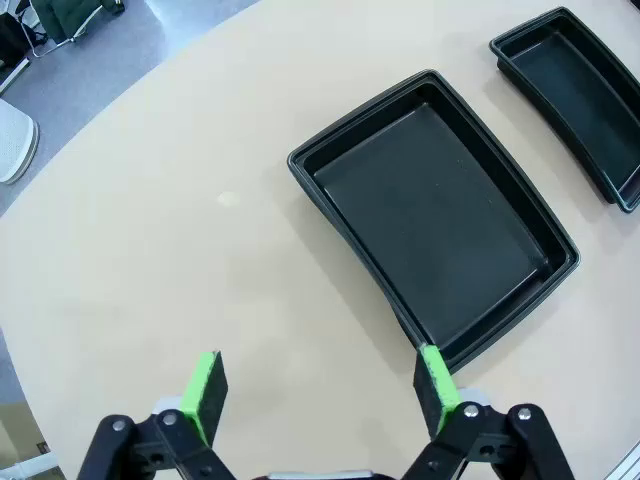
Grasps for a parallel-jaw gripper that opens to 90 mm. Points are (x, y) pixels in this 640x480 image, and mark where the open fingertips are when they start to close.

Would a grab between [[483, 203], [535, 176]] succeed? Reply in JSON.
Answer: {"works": true}

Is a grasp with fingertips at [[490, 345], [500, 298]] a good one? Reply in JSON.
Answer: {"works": false, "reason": "off_balance"}

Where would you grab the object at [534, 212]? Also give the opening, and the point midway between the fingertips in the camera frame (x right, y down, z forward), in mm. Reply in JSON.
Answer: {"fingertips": [[477, 196], [513, 146]], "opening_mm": 58, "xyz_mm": [137, -58, 256]}

